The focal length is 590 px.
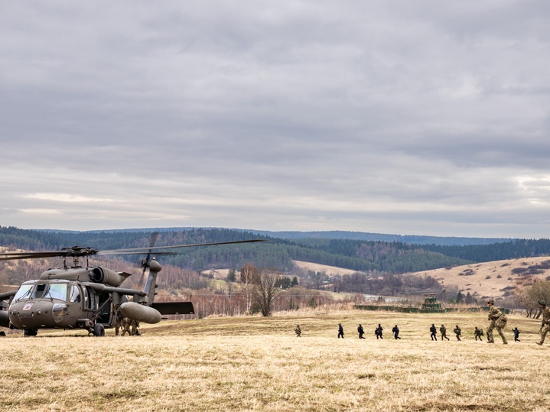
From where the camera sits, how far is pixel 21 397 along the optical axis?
466 inches

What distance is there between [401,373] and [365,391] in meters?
2.74

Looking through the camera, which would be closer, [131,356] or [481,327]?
[131,356]

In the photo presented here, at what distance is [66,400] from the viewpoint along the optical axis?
1177 centimetres

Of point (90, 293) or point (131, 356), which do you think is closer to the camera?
point (131, 356)

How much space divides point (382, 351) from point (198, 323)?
153 ft

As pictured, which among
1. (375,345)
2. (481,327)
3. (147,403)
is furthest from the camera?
(481,327)

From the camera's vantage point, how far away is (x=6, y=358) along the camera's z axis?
631 inches

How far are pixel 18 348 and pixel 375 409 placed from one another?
1158cm

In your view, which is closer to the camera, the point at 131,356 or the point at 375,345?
the point at 131,356

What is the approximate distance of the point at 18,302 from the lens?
24.7 m

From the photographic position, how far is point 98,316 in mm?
27210

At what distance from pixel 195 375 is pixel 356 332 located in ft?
105

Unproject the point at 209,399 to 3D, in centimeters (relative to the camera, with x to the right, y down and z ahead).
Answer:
(-136, 405, 1223)

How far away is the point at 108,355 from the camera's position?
1734 cm

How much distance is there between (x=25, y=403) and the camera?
37.3 feet

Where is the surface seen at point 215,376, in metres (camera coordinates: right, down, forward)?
(-1.49, 4.25, 14.56)

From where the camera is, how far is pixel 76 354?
56.3ft

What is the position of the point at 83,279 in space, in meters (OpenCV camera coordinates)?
(-8.95, 3.45, 27.14)

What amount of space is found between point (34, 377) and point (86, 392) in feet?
6.68

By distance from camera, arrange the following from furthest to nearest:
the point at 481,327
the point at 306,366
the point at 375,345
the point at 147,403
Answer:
the point at 481,327 → the point at 375,345 → the point at 306,366 → the point at 147,403

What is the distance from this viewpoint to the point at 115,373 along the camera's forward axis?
14.4m

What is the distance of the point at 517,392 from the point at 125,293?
19913 mm
